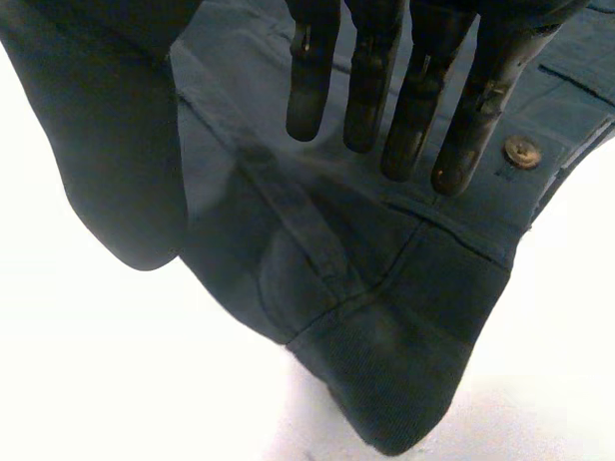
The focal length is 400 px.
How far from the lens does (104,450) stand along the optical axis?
0.12m

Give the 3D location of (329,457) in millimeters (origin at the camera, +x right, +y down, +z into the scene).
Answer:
(7, 70, 121)

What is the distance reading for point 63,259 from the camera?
15.6cm

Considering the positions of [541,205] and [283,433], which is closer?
[283,433]

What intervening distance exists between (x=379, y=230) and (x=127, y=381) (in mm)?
106

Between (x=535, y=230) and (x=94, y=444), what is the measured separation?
0.19 meters

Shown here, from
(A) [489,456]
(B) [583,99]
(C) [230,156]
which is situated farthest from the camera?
(B) [583,99]

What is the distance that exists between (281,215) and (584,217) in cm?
14.6

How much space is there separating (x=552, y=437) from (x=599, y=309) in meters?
0.06

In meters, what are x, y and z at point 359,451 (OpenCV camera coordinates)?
(0.016, 0.068, 0.121)

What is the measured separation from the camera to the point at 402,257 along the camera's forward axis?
151 millimetres

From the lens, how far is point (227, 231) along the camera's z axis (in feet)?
0.50

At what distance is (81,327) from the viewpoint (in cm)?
14.2

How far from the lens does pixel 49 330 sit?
14.2 cm

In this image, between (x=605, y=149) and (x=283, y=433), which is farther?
(x=605, y=149)

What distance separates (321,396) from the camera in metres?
0.13

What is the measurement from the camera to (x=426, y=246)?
154 millimetres

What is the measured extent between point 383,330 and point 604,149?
0.590 ft

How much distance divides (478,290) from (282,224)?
7.8 cm

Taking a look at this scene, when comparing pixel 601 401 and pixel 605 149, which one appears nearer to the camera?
pixel 601 401

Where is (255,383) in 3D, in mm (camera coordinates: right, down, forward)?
(-18, 51, 132)

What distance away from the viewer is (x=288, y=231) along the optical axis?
15.1cm

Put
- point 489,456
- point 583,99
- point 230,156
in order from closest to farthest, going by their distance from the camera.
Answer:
point 489,456, point 230,156, point 583,99
